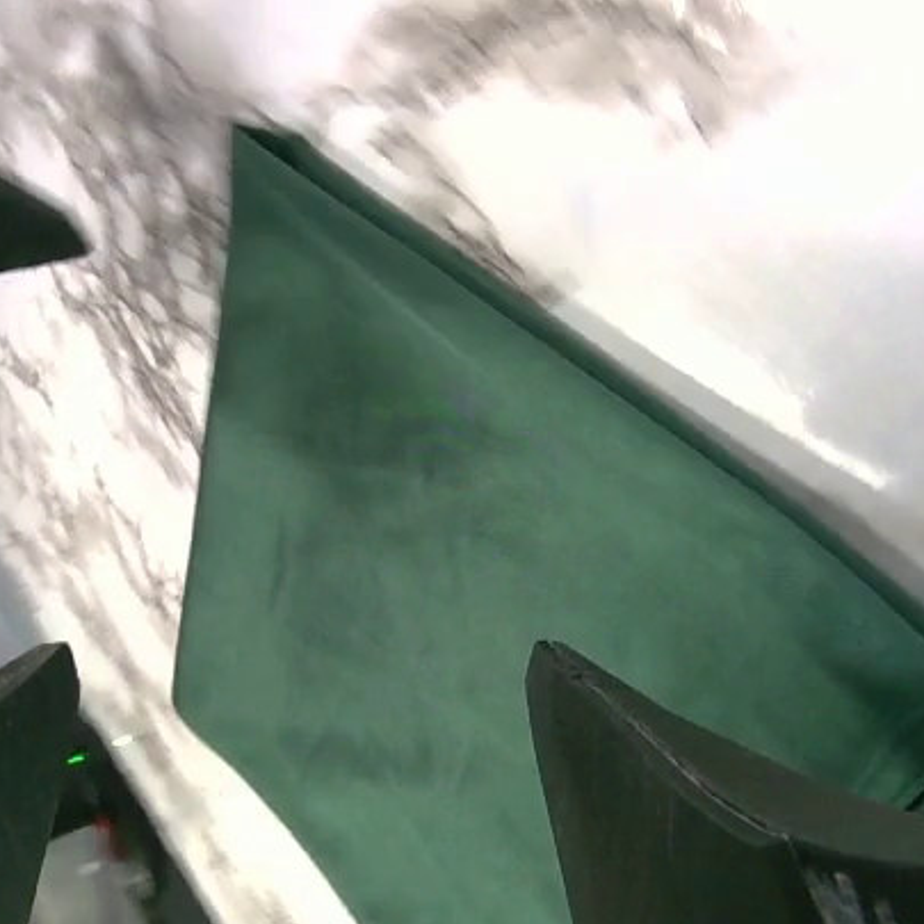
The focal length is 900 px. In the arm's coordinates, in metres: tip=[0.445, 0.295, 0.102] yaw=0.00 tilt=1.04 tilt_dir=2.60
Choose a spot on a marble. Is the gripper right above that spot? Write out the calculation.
Marble: pixel (776, 197)
Going straight down, the gripper lands at: (635, 544)
Gap right in the picture ≈ 0.020 m
Gap up in the picture ≈ 0.071 m
Picture right, in the arm's axes = (cos(yaw), sin(yaw)) = (cos(0.00), sin(0.00)) = (1.000, 0.000)
Picture up, in the arm's axes = (-sin(yaw), cos(yaw)) = (0.000, 1.000)
Move = gap right × picture right + gap up × picture up = 0.020 × (1.000, 0.000) + 0.071 × (0.000, 1.000) = (0.020, 0.071) m
Target = tip + move = (0.445, 0.295) + (0.020, 0.071) = (0.465, 0.366) m
Length of the move = √(0.020² + 0.071²) = 0.074 m
Lined up (within 0.02 m)? 0.074 ≥ 0.02, so no
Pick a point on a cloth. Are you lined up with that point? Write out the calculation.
Cloth: pixel (436, 493)
Going straight down, the gripper lands at: (635, 544)
Gap right in the picture ≈ -0.063 m
Gap up in the picture ≈ -0.007 m, ignoring height (the point only appears above the landing spot because of the viewpoint)
Picture right, in the arm's axes = (cos(yaw), sin(yaw)) = (cos(0.00), sin(0.00)) = (1.000, 0.000)
Picture up, in the arm's axes = (-sin(yaw), cos(yaw)) = (0.000, 1.000)
Move = gap right × picture right + gap up × picture up = -0.063 × (1.000, 0.000) + (-0.007) × (0.000, 1.000) = (-0.063, -0.007) m
Target = tip + move = (0.445, 0.295) + (-0.063, -0.007) = (0.382, 0.288) m
Length of the move = √((-0.063)² + (-0.007)²) = 0.063 m
Lined up (within 0.02 m)? 0.063 ≥ 0.02, so no
